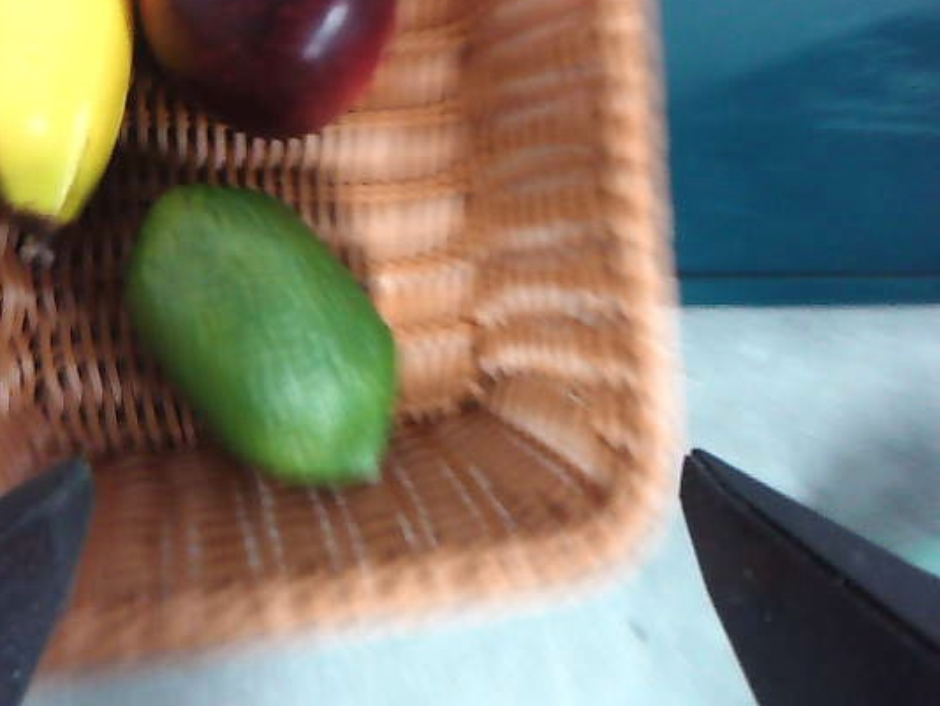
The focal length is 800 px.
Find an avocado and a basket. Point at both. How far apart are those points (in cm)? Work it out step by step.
Avocado: at (263, 333), depth: about 19.4 cm
Basket: at (518, 303), depth: about 23.8 cm
Offset in the image plane: about 6.9 cm
Depth offset = 23.8 - 19.4 = 4.4 cm
Total distance = sqrt(offset in the image plane^2 + depth offset^2) = sqrt(6.9^2 + 4.4^2) = 8.2 cm
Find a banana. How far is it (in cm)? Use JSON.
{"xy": [51, 20], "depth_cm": 19.2}
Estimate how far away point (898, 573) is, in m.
0.085
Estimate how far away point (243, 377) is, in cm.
19.4
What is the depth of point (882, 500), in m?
0.306
